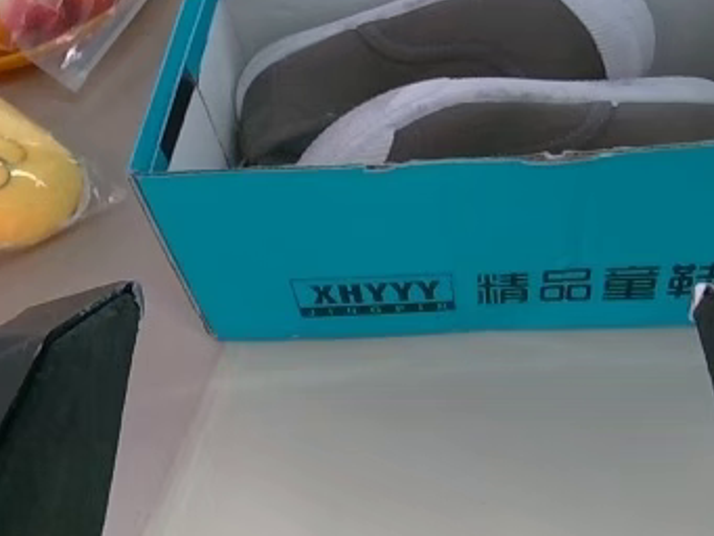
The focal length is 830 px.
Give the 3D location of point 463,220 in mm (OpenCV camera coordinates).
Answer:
(31, -13, 237)

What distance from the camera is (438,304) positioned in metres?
0.272

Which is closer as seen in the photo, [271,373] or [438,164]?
[438,164]

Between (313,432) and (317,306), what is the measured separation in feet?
0.138

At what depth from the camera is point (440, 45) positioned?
29.9cm

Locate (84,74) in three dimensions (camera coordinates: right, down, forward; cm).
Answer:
(-14.0, -10.0, 42.3)

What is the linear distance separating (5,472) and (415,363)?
220mm

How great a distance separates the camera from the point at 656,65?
0.325 metres

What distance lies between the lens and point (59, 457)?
0.246ft

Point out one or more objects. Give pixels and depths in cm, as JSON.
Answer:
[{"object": "shoes", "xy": [461, 51], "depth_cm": 29.8}]

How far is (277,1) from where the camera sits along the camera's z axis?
1.043ft

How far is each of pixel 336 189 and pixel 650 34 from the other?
13.5 cm

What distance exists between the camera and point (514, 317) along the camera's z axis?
27.4 cm

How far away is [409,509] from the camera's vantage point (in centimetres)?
24.5

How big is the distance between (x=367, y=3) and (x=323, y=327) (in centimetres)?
12.7

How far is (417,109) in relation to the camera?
0.262 m
